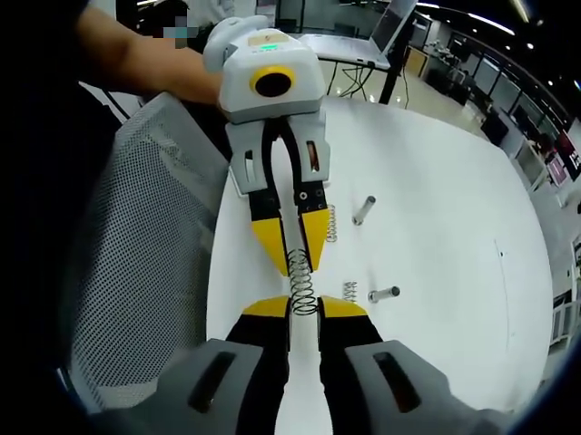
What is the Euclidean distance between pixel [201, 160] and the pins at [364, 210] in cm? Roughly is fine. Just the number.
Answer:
26
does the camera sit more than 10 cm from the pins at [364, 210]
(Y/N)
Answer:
Y
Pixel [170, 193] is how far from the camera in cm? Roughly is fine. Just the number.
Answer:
21
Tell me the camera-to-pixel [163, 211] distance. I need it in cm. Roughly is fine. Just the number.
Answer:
20
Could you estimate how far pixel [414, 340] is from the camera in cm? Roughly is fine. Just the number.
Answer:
18
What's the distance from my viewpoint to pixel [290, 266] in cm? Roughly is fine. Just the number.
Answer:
15
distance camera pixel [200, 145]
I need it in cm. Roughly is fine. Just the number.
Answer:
26
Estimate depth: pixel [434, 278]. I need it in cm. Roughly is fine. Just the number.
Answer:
23
